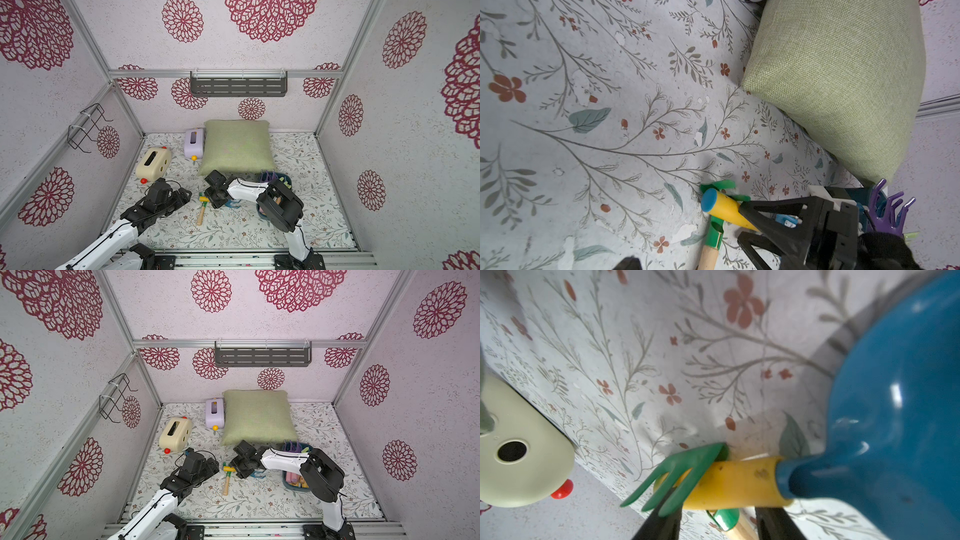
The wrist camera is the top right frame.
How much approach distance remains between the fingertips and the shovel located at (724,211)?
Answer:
9 cm along the approach axis.
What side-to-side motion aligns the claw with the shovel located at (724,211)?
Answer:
Roughly 1 cm right for the shovel located at (724,211).
